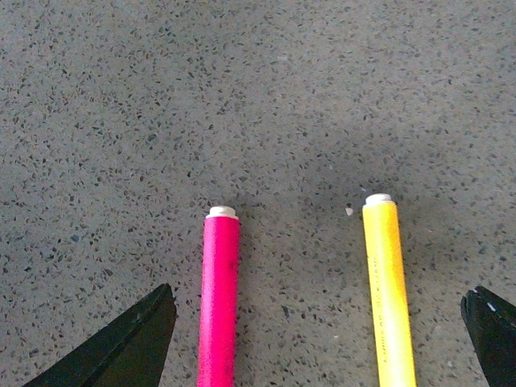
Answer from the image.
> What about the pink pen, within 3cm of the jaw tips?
no
